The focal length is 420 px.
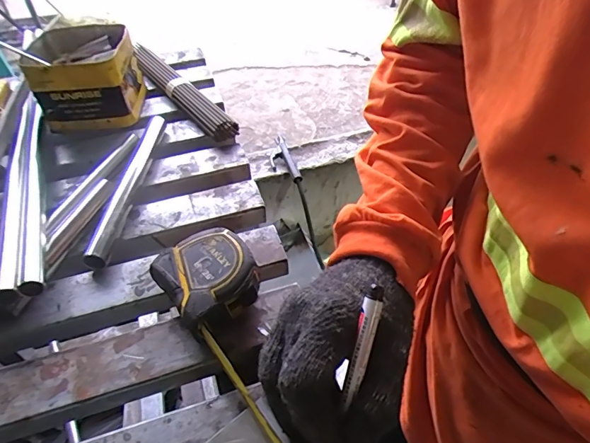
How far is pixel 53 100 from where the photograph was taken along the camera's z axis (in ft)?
1.661

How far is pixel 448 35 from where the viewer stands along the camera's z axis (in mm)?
325

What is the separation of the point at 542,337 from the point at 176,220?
1.089 feet

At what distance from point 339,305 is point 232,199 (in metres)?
0.230

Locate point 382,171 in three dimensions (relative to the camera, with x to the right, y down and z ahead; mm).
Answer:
(73, -41, 345)

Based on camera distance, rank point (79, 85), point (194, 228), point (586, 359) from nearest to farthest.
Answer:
1. point (586, 359)
2. point (194, 228)
3. point (79, 85)

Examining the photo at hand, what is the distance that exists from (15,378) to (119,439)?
101 mm

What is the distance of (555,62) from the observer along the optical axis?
0.191 m

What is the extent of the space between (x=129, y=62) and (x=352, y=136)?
3.099 feet

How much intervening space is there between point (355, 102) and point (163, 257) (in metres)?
1.569

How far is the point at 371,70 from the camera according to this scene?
2009 mm

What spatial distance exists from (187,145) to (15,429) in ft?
1.114

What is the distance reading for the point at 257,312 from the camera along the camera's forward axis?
34.9 cm

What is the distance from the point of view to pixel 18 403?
0.301 m

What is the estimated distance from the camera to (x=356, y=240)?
31.7 centimetres

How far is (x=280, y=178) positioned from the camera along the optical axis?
1.276 metres

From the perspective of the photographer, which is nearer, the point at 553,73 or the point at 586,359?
the point at 553,73

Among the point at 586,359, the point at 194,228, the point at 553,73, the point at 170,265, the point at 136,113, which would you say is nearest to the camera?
the point at 553,73

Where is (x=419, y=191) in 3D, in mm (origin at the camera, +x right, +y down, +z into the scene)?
(96, -23, 320)

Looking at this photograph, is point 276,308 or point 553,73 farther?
point 276,308

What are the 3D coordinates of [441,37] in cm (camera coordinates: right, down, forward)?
(11.6, -14.5, 32.9)

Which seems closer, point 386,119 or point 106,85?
point 386,119

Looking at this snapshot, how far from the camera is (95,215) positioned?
0.424 metres
